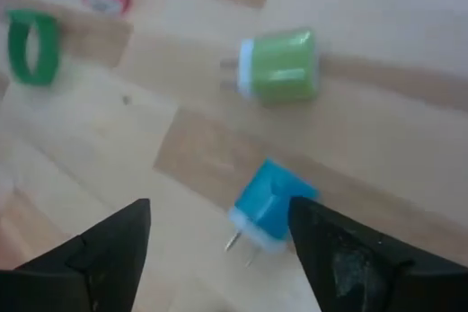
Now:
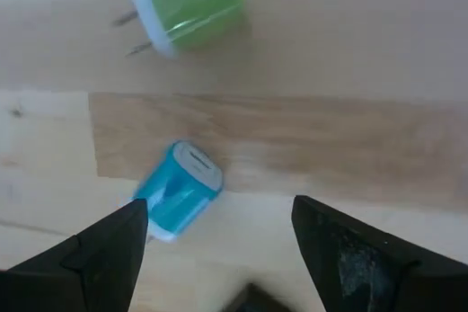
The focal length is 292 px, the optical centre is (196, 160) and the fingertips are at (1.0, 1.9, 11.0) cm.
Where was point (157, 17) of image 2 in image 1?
[248, 65]
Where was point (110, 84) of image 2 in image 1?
[196, 105]
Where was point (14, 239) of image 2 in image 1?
[65, 188]
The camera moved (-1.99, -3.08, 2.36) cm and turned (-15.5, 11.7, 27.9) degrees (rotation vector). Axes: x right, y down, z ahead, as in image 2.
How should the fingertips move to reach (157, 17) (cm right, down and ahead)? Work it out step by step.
In image 1: (248, 65)
Lens distortion: small
Without the rotation = (248, 65) rotated by (15.5, -11.7, -27.9) degrees = (114, -31)
Shift in y = -31 - 17 = -48 px
Pixels from centre = -31 - 160 = -191 px
Depth = (focal length * move down - pixels from centre * move ahead) / shift = (292 * (-3.08) - (-191) * 2.36) / (-48) = (-899.36 - (-450.76)) / (-48) = -448.6 / (-48) = 9.3 cm
Right of the camera = (x - centre x) * depth / focal length = (157 - 196) * 9.3 / 292 = -1.2 cm
Down from the camera = (y - centre y) * depth / focal length = (17 - 160) * 9.3 / 292 = -4.6 cm
From the fingertips = (right, down, depth) - fingertips = (-1.2, -4.6, 9.3) - (1.0, 1.9, 11.0) = (-2.2, -6.5, -1.7) cm
Between the fingers? no
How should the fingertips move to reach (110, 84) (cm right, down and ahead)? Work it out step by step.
In image 1: (196, 105)
Lens distortion: small
Without the rotation = (196, 105) rotated by (15.5, -11.7, -27.9) degrees = (85, 39)
Shift in y = 39 - 84 = -45 px
Pixels from centre = 39 - 160 = -121 px
Depth = (focal length * move down - pixels from centre * move ahead) / shift = (292 * (-3.08) - (-121) * 2.36) / (-45) = (-899.36 - (-285.56)) / (-45) = -613.8 / (-45) = 13.6 cm
Right of the camera = (x - centre x) * depth / focal length = (110 - 196) * 13.6 / 292 = -4.0 cm
Down from the camera = (y - centre y) * depth / focal length = (84 - 160) * 13.6 / 292 = -3.5 cm
From the fingertips = (right, down, depth) - fingertips = (-4.0, -3.5, 13.6) - (1.0, 1.9, 11.0) = (-5.0, -5.4, 2.6) cm
Between the fingers? no
